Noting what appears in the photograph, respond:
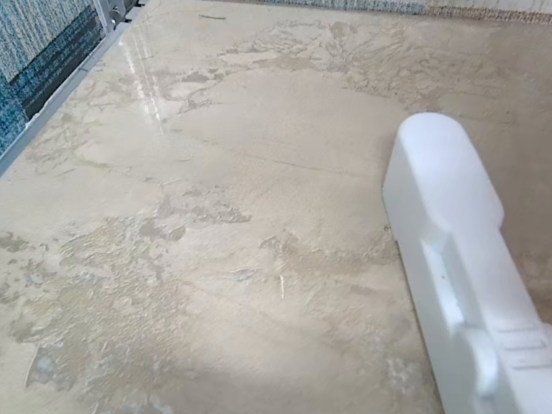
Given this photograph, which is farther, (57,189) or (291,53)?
(291,53)

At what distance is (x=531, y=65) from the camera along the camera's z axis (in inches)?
12.02

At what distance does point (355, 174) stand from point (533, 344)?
133 mm

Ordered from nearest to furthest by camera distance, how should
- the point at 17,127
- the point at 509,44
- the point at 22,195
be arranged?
the point at 22,195, the point at 509,44, the point at 17,127

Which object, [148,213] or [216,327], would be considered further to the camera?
[148,213]

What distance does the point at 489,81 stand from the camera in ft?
0.965

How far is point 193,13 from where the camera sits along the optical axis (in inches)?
15.04

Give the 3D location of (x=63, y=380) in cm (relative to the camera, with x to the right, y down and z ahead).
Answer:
(-9.1, 7.0, 17.4)

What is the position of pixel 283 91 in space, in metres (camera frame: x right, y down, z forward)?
(0.005, -0.075, 0.299)

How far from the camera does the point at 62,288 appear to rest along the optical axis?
8.02 inches

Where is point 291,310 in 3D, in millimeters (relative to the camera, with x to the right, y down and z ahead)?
(7, 45, 189)

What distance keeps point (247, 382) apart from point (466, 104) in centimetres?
22.1

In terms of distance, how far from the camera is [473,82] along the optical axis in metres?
0.295

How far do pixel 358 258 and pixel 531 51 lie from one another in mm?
230

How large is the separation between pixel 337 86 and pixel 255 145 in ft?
0.259

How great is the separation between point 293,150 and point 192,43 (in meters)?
0.151

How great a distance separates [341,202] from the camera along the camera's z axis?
0.229m

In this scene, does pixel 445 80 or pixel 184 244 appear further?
pixel 445 80

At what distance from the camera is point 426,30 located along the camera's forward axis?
34.1 centimetres

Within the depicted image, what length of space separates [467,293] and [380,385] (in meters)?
0.050

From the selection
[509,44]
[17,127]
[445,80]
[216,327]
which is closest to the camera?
[216,327]

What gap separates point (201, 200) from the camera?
0.236 m

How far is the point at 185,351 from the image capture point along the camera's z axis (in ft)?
0.587
